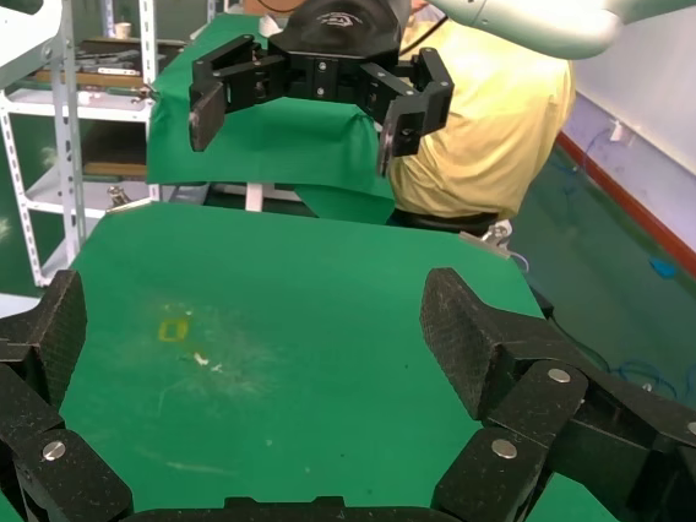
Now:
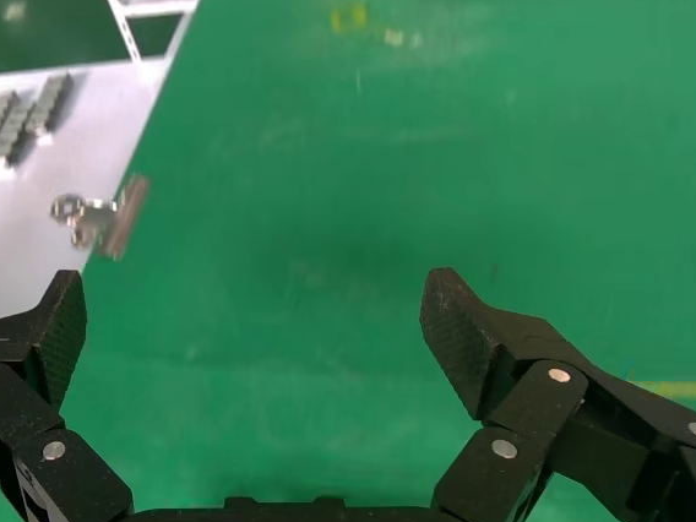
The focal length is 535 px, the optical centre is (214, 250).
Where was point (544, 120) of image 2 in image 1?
[288, 471]
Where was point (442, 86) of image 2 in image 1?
[224, 419]
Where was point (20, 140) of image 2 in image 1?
out of view
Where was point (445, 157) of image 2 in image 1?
[207, 494]
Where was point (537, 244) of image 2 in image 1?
out of view
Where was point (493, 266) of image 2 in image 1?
out of view
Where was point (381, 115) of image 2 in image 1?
[171, 439]
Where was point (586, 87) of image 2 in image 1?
[324, 444]
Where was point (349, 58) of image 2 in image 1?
[163, 372]
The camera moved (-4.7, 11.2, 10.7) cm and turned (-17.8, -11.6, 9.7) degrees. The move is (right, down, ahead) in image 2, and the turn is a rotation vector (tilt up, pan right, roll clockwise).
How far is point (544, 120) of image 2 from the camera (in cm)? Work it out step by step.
Same point in image 1: (288, 471)
Lens distortion: small
Without the rotation = (288, 471) rotated by (17.8, 11.6, -9.7) degrees = (416, 276)
Parallax in y = 276 - 120 = 156 px
Pixels from centre = 276 - 250 = 26 px
Depth = (focal length * move down - pixels from centre * move ahead) / parallax = (535 * 11.2 - 26 * 10.7) / 156 = (5992 - 278.2) / 156 = 5713.8 / 156 = 36.6 cm
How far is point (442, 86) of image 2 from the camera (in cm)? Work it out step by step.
Same point in image 1: (224, 419)
Lens distortion: small
Without the rotation = (224, 419) rotated by (17.8, 11.6, -9.7) degrees = (346, 237)
Parallax in y = 237 - 86 = 151 px
Pixels from centre = 237 - 250 = -13 px
Depth = (focal length * move down - pixels from centre * move ahead) / parallax = (535 * 11.2 - (-13) * 10.7) / 151 = (5992 - (-139.1)) / 151 = 6131.1 / 151 = 40.6 cm
